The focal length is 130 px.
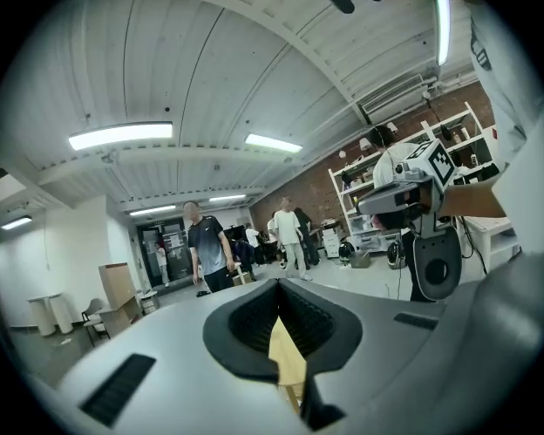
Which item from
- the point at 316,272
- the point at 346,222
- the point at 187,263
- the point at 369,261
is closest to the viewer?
the point at 369,261

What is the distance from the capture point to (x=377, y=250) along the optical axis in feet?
6.70

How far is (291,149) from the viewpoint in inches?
92.59

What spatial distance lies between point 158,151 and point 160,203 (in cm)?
207.9

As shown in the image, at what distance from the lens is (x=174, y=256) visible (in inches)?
171.43

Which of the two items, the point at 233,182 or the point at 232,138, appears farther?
the point at 233,182

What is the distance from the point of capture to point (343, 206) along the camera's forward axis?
2.52m

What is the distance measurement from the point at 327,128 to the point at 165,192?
4344 millimetres

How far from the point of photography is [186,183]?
118.34 inches

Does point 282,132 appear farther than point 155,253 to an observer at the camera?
No

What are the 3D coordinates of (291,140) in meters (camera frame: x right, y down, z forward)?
(0.436, -1.718, 2.674)

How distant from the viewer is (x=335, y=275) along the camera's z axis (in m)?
2.21

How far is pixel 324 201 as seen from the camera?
353.8 centimetres

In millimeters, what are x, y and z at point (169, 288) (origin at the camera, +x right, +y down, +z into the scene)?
(-3685, 2580, 3694)

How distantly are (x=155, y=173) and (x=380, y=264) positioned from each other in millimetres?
4682

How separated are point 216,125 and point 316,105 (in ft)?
5.46

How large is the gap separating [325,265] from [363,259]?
37.96 inches

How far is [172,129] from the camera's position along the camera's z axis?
3.434ft

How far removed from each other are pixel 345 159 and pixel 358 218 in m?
1.60

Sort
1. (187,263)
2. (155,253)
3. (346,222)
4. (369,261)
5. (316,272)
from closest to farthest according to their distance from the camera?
(369,261), (316,272), (346,222), (155,253), (187,263)

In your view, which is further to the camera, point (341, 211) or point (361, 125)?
point (341, 211)

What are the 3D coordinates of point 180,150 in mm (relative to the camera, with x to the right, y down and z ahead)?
(-1510, -1101, 1763)

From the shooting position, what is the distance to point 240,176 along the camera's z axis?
147.97 inches
